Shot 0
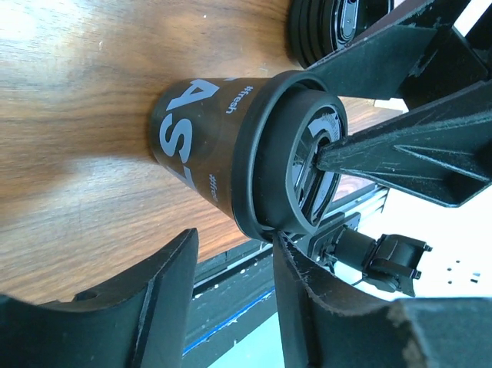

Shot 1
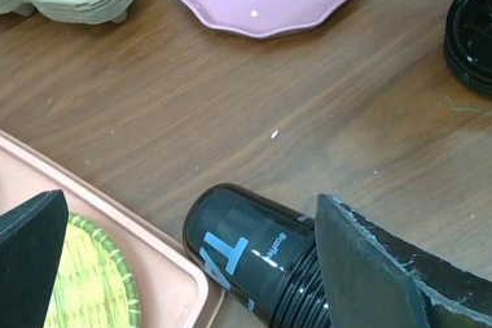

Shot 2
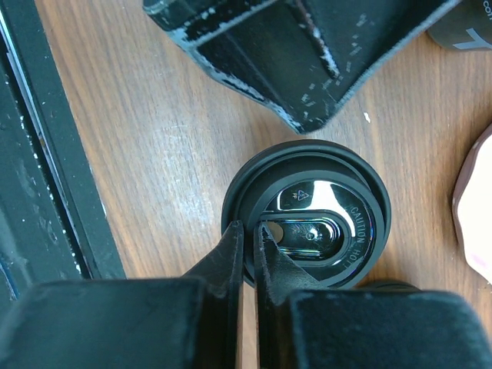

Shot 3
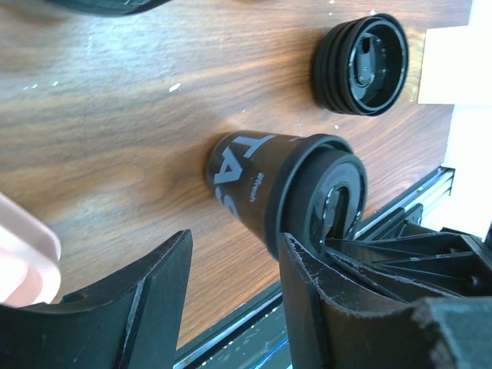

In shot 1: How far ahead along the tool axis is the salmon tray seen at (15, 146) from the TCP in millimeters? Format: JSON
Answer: {"answer_mm": 201}
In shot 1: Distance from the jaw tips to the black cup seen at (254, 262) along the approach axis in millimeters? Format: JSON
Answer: {"answer_mm": 70}
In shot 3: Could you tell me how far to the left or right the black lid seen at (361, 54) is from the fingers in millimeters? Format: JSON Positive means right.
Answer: {"right_mm": 115}
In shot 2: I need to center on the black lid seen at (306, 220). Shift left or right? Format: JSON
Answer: {"answer": "right"}
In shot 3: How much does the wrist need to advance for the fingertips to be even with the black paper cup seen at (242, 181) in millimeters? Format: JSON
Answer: {"answer_mm": 56}
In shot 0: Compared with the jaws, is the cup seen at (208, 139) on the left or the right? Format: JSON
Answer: {"answer": "left"}
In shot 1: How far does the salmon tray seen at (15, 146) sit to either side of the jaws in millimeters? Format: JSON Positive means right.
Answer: {"right_mm": -168}
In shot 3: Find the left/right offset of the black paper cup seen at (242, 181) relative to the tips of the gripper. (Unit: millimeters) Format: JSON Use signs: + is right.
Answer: {"right_mm": 3}
